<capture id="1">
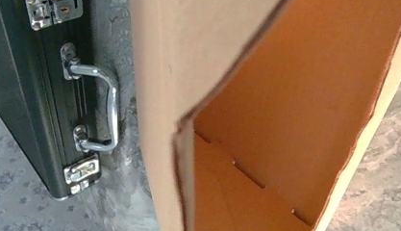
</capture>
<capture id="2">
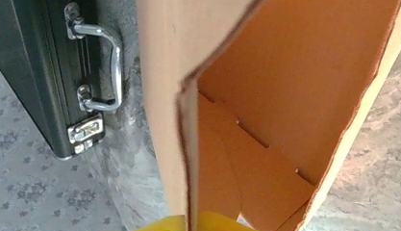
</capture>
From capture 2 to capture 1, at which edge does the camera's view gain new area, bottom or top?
Top
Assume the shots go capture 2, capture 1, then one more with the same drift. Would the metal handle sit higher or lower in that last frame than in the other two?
Lower
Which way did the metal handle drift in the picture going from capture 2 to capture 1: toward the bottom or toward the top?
Toward the bottom
